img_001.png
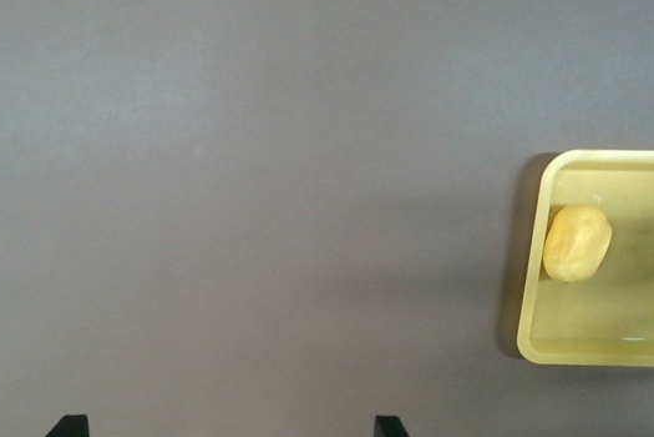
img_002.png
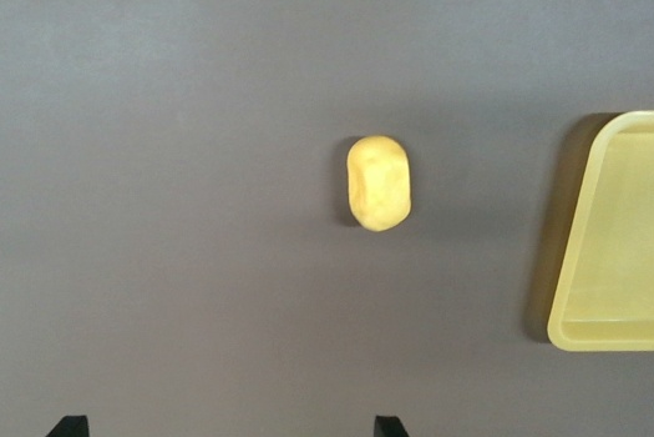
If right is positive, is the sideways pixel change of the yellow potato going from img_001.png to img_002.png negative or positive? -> negative
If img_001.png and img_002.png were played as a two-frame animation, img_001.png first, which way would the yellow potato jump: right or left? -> left
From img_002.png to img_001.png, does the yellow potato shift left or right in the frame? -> right
